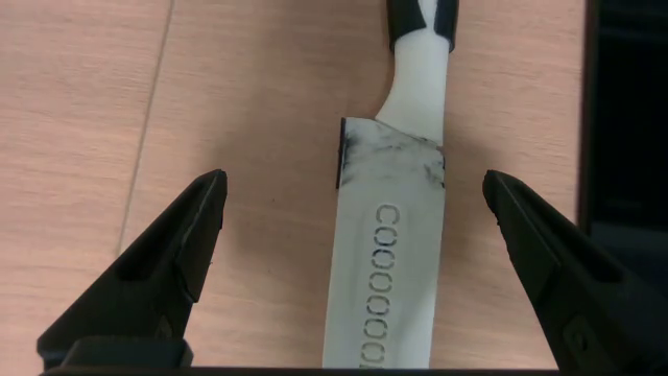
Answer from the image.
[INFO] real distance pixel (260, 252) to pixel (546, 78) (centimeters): 15.4
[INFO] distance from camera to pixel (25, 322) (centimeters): 14.9
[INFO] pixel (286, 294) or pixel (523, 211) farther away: pixel (286, 294)
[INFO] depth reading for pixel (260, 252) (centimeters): 15.2
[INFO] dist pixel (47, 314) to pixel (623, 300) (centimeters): 20.5
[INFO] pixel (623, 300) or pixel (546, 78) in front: pixel (623, 300)
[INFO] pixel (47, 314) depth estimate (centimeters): 15.0
